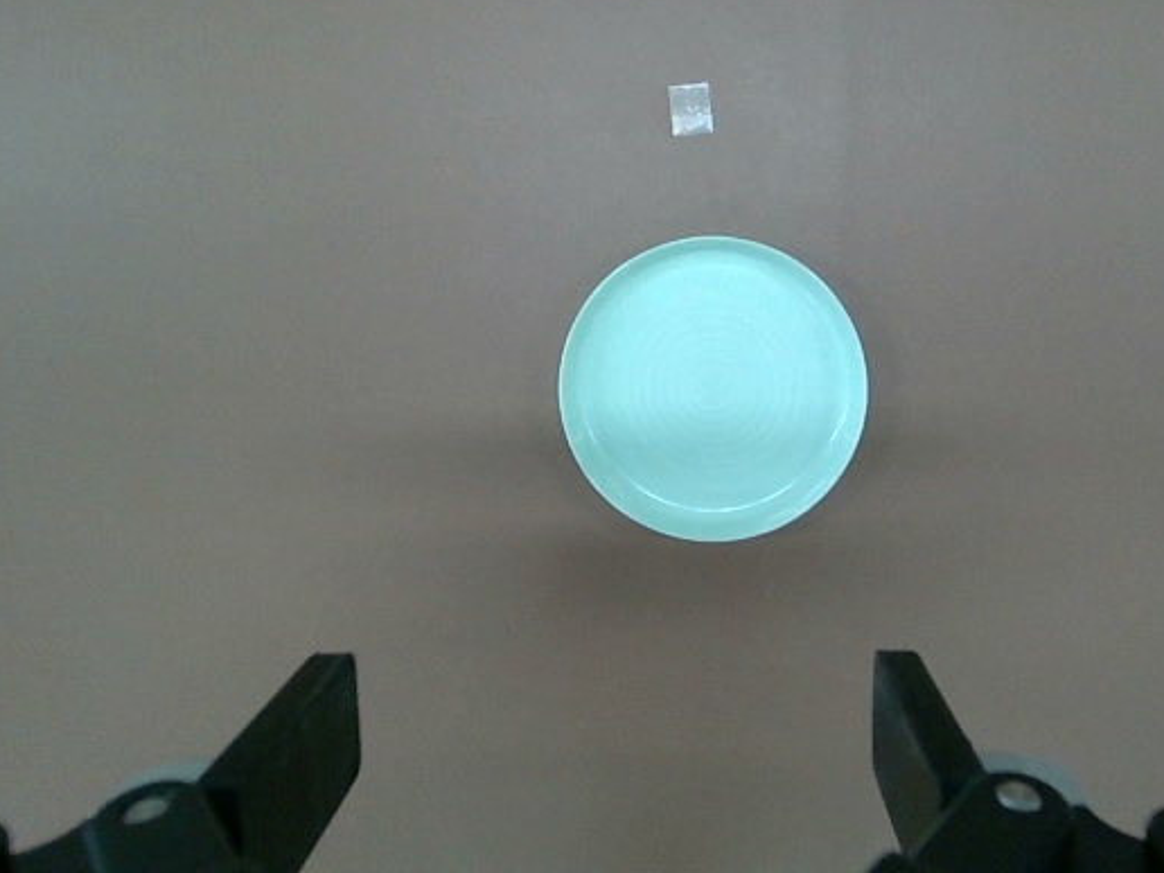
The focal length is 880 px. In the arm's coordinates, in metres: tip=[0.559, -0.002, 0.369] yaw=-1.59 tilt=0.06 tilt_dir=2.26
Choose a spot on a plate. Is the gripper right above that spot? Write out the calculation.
Plate: pixel (713, 364)
Where the gripper would land: (685, 364)
Error right in the image ≈ 0.017 m
Error up in the image ≈ 0.000 m
Image right, in the arm's axes = (cos(yaw), sin(yaw)) = (cos(-1.59), sin(-1.59)) = (-0.019, -1.000)
Image up, in the arm's axes = (-sin(yaw), cos(yaw)) = (1.000, -0.019)
Move = error right * image right + error up * image up = 0.017 * (-0.019, -1.000) + 0.000 * (1.000, -0.019) = (0.000, -0.017) m
New position = tip + move = (0.559, -0.002) + (0.000, -0.017) = (0.559, -0.019) m
Length of the move = sqrt(0.000^2 + (-0.017)^2) = 0.017 m
Lined up (within 0.02 m)? 0.017 < 0.02, so yes
